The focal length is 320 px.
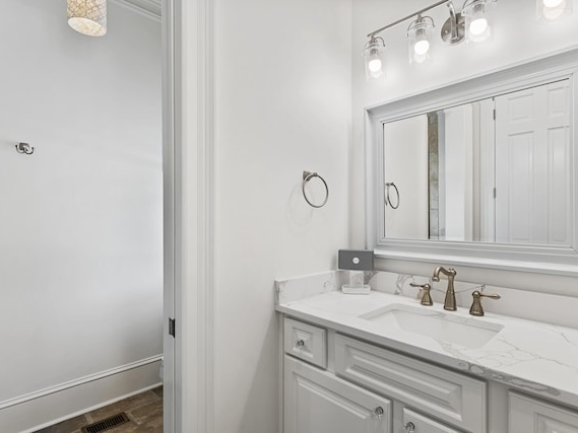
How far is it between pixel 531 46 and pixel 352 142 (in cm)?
86

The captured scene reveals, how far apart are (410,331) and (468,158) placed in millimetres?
793

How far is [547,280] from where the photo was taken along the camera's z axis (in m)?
1.14

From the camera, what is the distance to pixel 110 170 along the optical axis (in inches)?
86.8

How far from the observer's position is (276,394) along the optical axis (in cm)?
138

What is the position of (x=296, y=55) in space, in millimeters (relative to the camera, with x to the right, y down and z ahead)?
(36, -759, 1480)

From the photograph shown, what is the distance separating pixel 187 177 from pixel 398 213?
3.45 ft

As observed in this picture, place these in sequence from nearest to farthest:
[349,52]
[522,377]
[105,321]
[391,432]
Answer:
[522,377], [391,432], [349,52], [105,321]

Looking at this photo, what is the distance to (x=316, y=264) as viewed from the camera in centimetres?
156

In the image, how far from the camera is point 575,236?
3.53ft

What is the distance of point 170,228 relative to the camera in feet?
3.81

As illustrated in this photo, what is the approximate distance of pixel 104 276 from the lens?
2.18 metres

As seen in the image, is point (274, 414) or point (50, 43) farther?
point (50, 43)

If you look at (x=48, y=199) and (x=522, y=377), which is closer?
(x=522, y=377)

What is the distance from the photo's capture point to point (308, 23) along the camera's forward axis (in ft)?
5.06

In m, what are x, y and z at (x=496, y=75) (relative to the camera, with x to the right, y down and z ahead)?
(0.85, -0.58, 1.25)

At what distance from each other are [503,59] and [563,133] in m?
0.39

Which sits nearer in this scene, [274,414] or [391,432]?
[391,432]

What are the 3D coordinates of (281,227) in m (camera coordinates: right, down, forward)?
(-0.03, 0.05, 1.41)

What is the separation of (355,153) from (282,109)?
55cm

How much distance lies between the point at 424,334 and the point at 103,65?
8.27ft

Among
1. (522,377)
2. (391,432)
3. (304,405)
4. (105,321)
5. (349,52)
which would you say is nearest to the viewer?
(522,377)

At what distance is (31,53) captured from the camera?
192 centimetres
